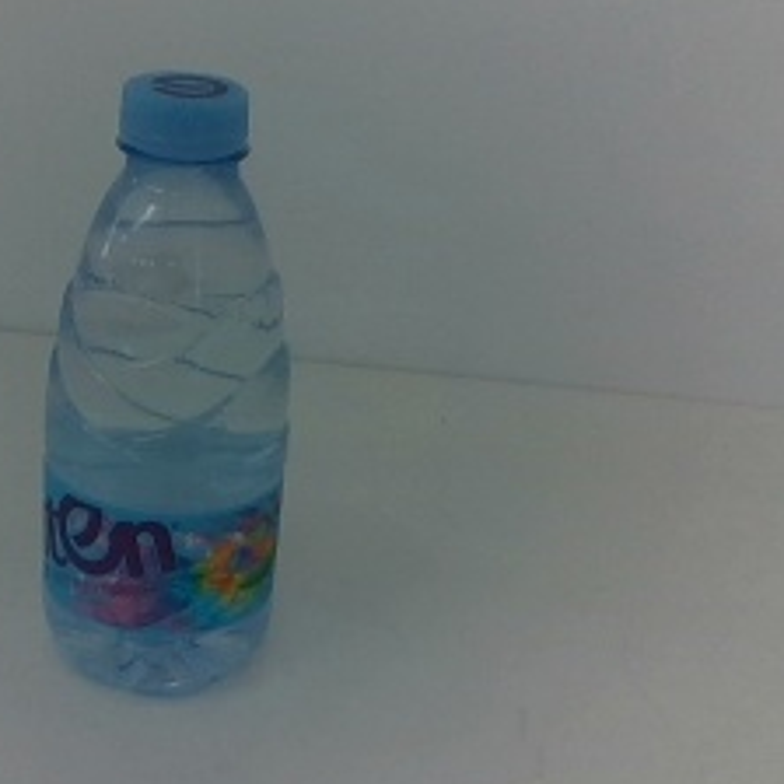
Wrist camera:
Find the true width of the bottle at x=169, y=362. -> 6.2 cm
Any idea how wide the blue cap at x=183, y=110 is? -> 3.0 cm
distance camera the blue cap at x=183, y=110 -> 37.9 cm
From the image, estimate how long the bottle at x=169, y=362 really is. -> 16.7 cm
